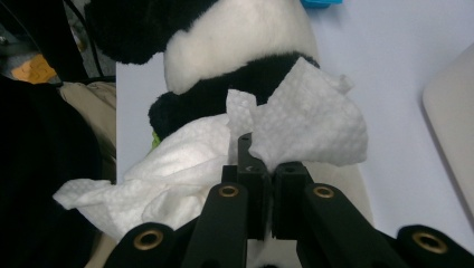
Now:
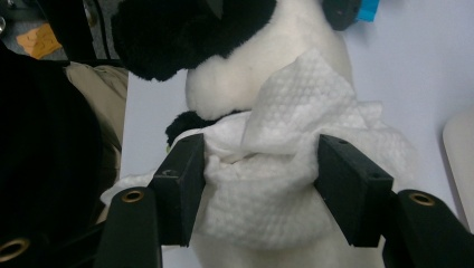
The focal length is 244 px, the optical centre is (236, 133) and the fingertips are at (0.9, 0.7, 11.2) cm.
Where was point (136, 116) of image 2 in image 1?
[127, 119]
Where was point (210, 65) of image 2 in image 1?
[176, 40]
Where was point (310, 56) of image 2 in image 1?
[263, 23]
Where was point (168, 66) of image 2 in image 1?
[140, 45]
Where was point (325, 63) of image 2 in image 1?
[281, 28]
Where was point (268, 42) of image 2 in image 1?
[224, 13]
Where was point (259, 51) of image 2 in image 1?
[217, 22]
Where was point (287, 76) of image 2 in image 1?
[243, 42]
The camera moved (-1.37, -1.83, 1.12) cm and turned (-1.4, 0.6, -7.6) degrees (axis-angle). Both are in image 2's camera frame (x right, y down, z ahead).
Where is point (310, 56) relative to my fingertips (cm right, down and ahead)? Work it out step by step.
Match in image 1: (263, 23)
Lens distortion: small
Without the rotation = (263, 23) rotated by (1.4, -0.6, 7.6) degrees = (276, 20)
Disparity in y = 20 − 56 = -36 px
Pixels from centre = 20 − 133 = -113 px
Depth = (focal length × move down − pixels from centre × move ahead) ÷ disparity = (244 × (-1.83) − (-113) × 1.12) ÷ (-36) = (-446.52 − (-126.56)) ÷ (-36) = -319.96 ÷ (-36) = 8.9 cm
Right of the camera = (x − centre x) × depth ÷ focal length = (310 − 236) × 8.9 ÷ 244 = 2.7 cm
Down from the camera = (y − centre y) × depth ÷ focal length = (56 − 133) × 8.9 ÷ 244 = -2.8 cm
From the fingertips = (right, down, depth) − fingertips = (2.7, -2.8, 8.9) − (0.9, 0.7, 11.2) = (1.8, -3.5, -2.3) cm
Between the fingers? no
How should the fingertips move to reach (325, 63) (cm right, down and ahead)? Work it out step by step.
Match in image 1: (281, 28)
Lens distortion: small
Without the rotation = (281, 28) rotated by (1.4, -0.6, 7.6) degrees = (293, 28)
Disparity in y = 28 − 63 = -35 px
Pixels from centre = 28 − 133 = -105 px
Depth = (focal length × move down − pixels from centre × move ahead) ÷ disparity = (244 × (-1.83) − (-105) × 1.12) ÷ (-35) = (-446.52 − (-117.6)) ÷ (-35) = -328.92 ÷ (-35) = 9.4 cm
Right of the camera = (x − centre x) × depth ÷ focal length = (325 − 236) × 9.4 ÷ 244 = 3.4 cm
Down from the camera = (y − centre y) × depth ÷ focal length = (63 − 133) × 9.4 ÷ 244 = -2.7 cm
From the fingertips = (right, down, depth) − fingertips = (3.4, -2.7, 9.4) − (0.9, 0.7, 11.2) = (2.5, -3.4, -1.8) cm
Between the fingers? no
